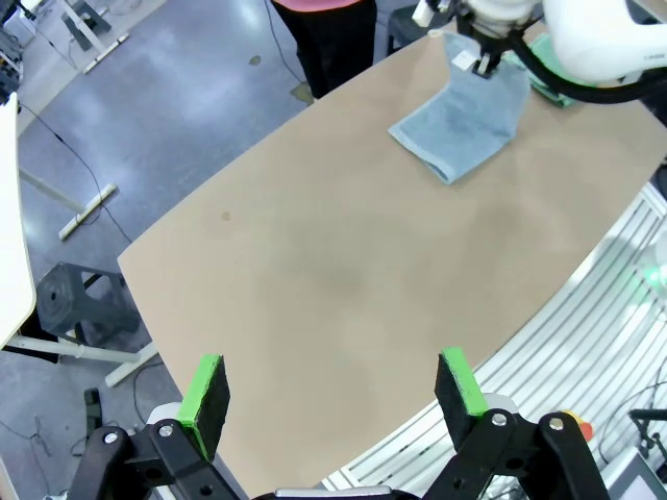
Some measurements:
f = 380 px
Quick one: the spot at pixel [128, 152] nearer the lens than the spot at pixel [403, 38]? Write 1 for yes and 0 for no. 0
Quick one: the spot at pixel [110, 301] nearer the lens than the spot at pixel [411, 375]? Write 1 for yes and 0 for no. 0
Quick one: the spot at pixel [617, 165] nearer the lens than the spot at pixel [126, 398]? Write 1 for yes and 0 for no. 1
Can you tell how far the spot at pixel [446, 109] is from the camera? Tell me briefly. 0.71 m.
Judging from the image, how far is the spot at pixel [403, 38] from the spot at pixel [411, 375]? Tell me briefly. Straight line: 1.40 m.
